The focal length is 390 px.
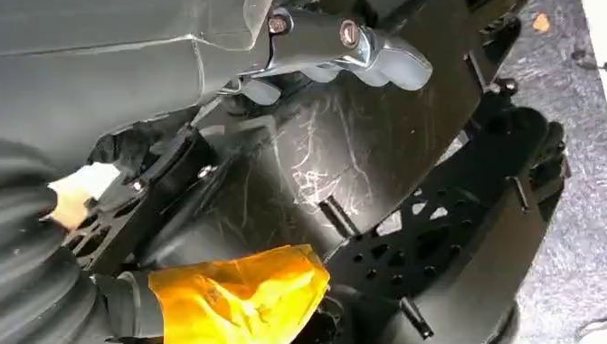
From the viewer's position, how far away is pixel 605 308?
2.874ft

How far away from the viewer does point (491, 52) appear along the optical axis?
0.27 meters

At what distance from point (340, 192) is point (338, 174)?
11 mm

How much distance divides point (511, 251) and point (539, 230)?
0.05m

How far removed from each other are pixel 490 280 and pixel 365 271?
0.327 feet

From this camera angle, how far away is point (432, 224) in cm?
31.9

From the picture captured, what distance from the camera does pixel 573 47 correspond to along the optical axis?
581 millimetres

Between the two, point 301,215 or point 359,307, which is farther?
point 359,307

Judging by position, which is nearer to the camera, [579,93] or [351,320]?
[351,320]

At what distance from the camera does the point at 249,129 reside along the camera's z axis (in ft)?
0.69

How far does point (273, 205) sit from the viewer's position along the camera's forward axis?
209mm

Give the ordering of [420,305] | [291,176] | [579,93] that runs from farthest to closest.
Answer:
1. [579,93]
2. [420,305]
3. [291,176]

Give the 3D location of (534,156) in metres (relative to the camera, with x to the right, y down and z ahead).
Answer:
(0.200, -0.014, 0.324)

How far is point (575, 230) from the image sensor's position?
0.78 metres

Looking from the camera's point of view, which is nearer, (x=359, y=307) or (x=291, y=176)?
(x=291, y=176)

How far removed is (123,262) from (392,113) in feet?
0.51

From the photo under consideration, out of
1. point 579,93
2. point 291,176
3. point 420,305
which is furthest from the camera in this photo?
point 579,93

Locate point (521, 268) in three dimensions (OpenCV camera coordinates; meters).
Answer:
(0.187, 0.083, 0.318)

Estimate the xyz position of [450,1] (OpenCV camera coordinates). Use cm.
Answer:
(9.1, -10.6, 23.9)

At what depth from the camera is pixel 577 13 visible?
1.812 feet

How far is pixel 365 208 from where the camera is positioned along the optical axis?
0.753ft

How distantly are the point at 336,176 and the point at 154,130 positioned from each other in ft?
0.35

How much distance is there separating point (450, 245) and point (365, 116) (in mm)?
143
